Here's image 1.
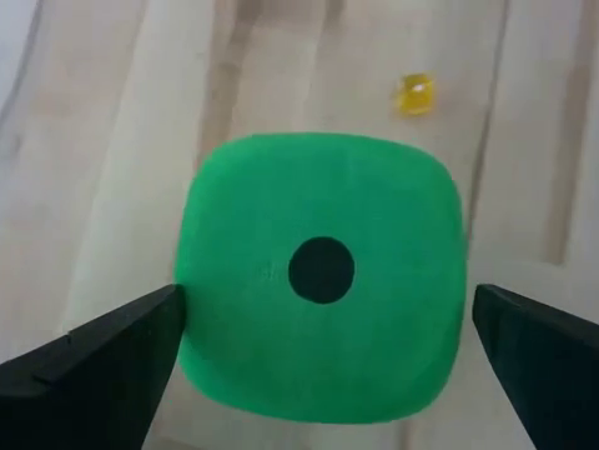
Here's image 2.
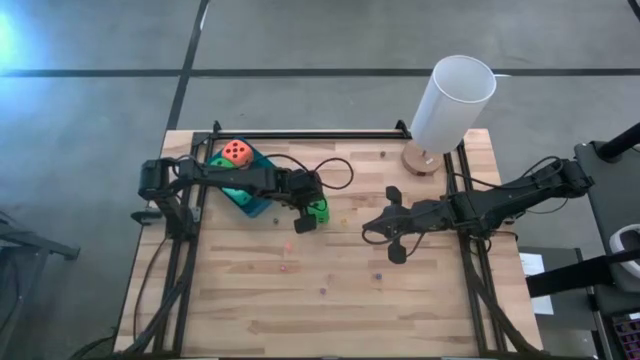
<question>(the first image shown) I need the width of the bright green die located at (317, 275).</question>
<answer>76 mm.</answer>
